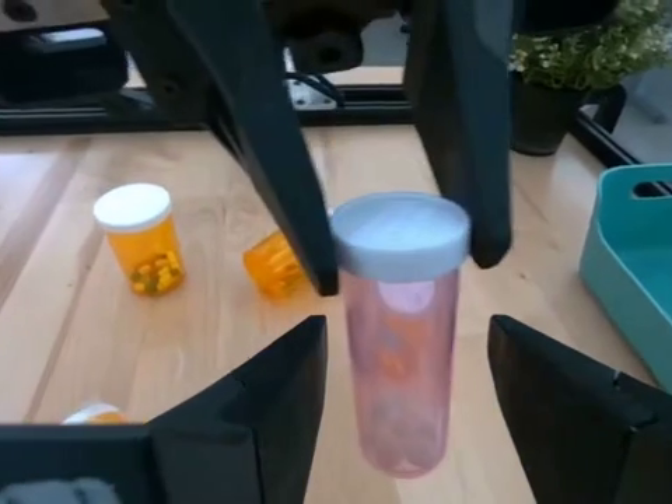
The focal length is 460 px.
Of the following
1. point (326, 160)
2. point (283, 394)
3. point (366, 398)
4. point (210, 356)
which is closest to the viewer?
point (283, 394)

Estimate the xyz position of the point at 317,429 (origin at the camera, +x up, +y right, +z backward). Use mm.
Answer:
(-37, -4, -94)

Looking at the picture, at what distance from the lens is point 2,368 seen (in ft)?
0.904

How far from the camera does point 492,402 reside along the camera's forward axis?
26.1 centimetres

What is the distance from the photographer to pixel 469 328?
0.994 feet

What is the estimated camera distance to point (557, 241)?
37.3 cm

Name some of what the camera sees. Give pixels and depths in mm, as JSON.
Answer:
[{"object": "pink bottle", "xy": [398, 329], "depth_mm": 84}]

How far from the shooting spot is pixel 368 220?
8.4 cm

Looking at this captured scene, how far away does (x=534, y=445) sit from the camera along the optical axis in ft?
0.266

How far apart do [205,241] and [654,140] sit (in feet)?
9.190

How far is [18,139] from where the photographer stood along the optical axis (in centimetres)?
47.8

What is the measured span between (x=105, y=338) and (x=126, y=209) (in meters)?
0.083

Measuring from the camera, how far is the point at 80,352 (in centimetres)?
28.5

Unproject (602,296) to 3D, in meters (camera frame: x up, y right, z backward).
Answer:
(-0.031, 0.187, -0.305)

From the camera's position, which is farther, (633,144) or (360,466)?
(633,144)

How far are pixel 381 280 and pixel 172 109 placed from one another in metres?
0.080

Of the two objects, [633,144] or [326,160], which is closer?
[326,160]

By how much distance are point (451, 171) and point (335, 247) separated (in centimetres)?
2.9
